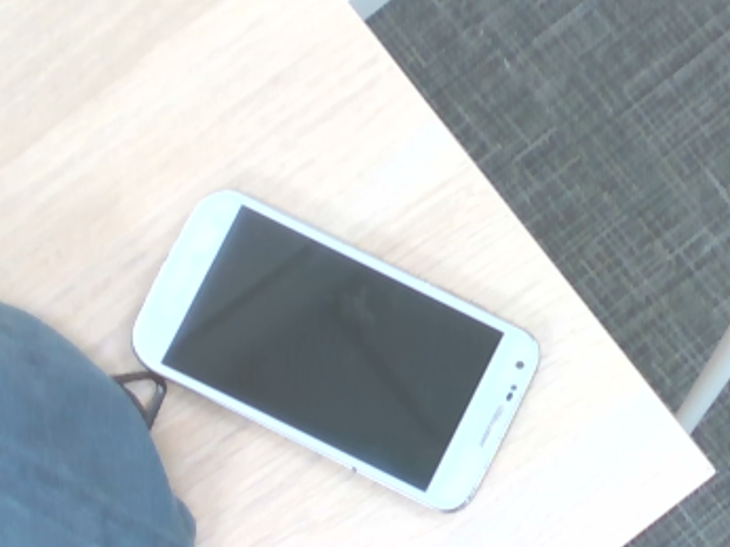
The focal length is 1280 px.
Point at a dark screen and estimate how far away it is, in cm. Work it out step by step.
Pixel: (342, 347)
Endpoints: (203, 284), (462, 412)
Size in pixels = √((462 − 203)² + (412 − 284)²) = 289 px
Actual size ≈ 9.8 cm
Distance from the camera = focal length × actual size / size in pixels = 1280 × 9.8 / 289 = 43.4 cm
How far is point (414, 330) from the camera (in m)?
0.432
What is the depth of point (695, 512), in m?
1.178
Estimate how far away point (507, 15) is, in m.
1.206
